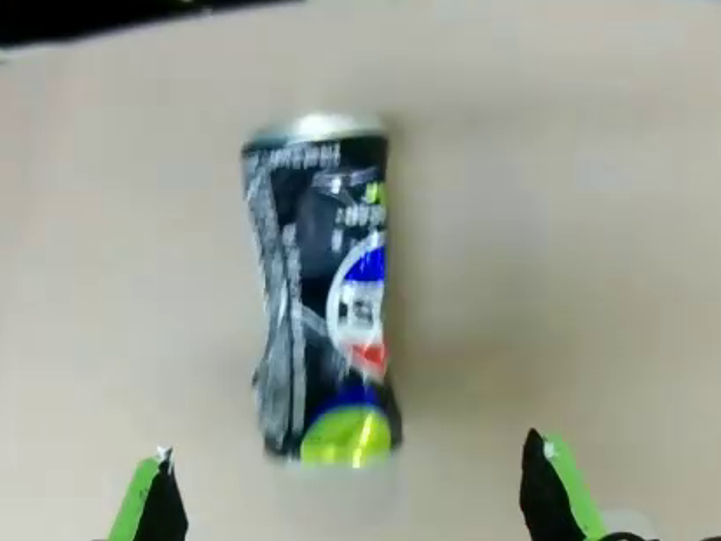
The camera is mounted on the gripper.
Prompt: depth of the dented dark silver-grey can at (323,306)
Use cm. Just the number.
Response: 20.1

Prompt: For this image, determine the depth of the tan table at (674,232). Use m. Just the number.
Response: 0.217

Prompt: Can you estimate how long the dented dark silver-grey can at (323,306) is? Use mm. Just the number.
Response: 111

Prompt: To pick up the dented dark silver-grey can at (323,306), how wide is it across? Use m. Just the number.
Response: 0.039

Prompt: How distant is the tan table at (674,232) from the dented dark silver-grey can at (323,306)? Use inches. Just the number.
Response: 5.4

